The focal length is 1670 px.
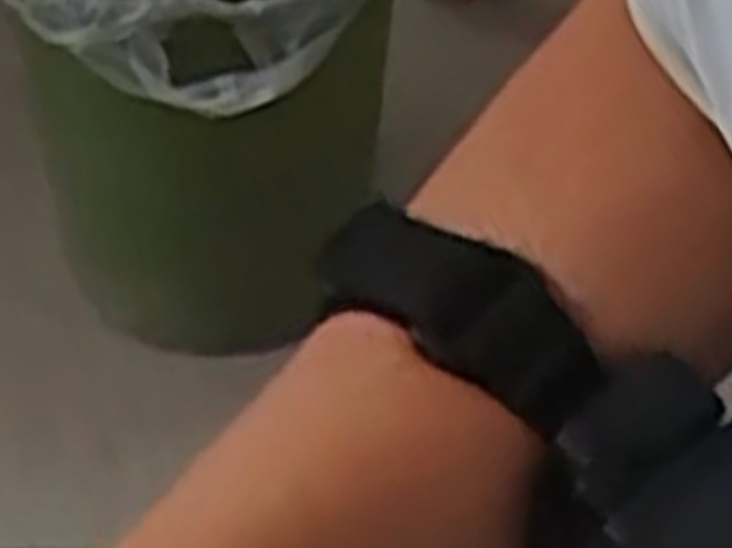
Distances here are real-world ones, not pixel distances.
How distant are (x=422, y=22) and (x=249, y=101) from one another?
0.527 m

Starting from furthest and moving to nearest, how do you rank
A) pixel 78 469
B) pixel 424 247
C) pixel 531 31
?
pixel 531 31 > pixel 78 469 > pixel 424 247

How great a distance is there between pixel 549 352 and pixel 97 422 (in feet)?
2.618

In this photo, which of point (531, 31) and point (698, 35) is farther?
point (531, 31)

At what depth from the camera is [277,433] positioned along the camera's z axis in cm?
31.2

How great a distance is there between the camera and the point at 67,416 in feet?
3.547

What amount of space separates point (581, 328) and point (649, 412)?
22 millimetres

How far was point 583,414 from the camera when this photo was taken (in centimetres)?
31.3

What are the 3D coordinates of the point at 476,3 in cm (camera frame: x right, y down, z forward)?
(9.7, -23.8, 146.7)

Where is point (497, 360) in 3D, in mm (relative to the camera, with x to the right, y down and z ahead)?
(25, 16, 320)

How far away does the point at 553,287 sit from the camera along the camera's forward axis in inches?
12.98

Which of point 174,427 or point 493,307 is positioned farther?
point 174,427

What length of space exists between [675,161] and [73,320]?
850 mm

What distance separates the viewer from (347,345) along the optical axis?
1.079 ft

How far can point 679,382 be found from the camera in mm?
322

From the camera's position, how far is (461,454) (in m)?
0.307

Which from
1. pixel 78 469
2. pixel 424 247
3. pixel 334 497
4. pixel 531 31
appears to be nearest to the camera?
pixel 334 497

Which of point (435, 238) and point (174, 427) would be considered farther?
point (174, 427)

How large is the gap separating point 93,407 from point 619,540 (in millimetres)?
830

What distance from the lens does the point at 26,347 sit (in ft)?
3.793

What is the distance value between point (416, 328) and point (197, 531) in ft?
0.191

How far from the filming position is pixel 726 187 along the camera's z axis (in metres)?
0.341

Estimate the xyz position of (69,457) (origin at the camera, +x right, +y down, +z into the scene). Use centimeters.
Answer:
(-18.9, 11.6, 106.3)
